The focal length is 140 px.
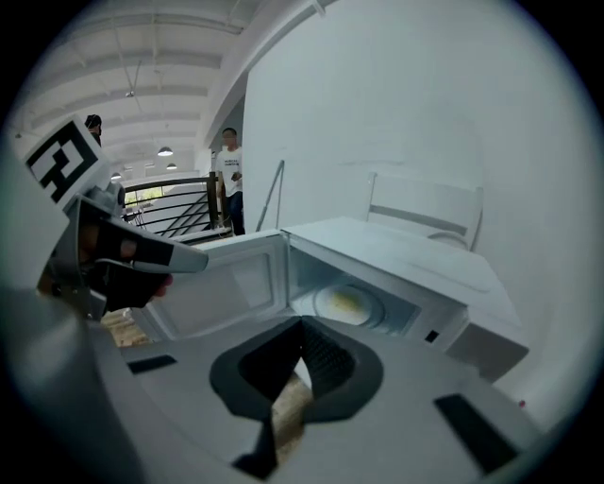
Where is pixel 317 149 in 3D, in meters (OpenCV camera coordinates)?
(0.063, -0.427, 0.588)

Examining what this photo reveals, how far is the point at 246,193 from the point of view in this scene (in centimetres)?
124.1

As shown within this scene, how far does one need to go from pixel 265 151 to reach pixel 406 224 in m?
0.975

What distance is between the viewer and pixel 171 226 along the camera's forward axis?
261.1 cm

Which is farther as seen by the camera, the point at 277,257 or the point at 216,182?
the point at 216,182

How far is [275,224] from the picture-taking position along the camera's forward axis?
96.6cm

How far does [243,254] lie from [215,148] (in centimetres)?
427.8

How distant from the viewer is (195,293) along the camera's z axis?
22.8cm

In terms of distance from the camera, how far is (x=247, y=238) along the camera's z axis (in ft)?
0.876

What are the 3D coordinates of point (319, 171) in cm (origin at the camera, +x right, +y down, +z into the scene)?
(7.1, -32.5, 60.9)

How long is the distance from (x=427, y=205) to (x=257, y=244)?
46.2 centimetres

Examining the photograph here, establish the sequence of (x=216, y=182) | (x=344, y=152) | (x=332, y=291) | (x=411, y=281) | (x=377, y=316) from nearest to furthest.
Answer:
(x=411, y=281), (x=377, y=316), (x=332, y=291), (x=344, y=152), (x=216, y=182)

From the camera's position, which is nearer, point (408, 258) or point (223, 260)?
point (408, 258)

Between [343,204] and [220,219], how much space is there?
2446 millimetres

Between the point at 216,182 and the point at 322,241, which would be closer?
the point at 322,241

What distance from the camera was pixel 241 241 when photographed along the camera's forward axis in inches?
10.02

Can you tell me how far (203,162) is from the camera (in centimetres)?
333.0

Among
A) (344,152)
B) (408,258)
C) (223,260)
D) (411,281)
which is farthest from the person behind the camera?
(344,152)

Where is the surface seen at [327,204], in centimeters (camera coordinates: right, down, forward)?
(10.3, -17.0, 61.7)

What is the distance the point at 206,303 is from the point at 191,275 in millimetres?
74

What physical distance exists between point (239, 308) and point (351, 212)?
0.494 meters

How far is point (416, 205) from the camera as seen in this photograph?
1.145 feet

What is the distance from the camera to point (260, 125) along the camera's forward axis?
89.3cm
